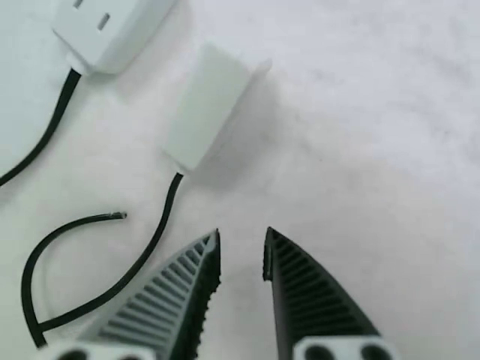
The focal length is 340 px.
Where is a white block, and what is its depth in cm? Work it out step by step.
Pixel: (206, 106)
Edges: (171, 157), (232, 57)
Span in pixels = sqrt((232 - 171)^2 + (157 - 57)^2) = 117 px
Actual span: about 4.7 cm
Distance = focal length * actual span / span in pixels = 340 * 4.7 / 117 = 13.7 cm
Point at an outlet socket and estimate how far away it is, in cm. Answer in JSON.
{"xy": [112, 29], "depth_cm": 13.7}
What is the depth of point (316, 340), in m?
0.08
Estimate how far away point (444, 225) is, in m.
0.14
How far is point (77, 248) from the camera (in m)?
0.17
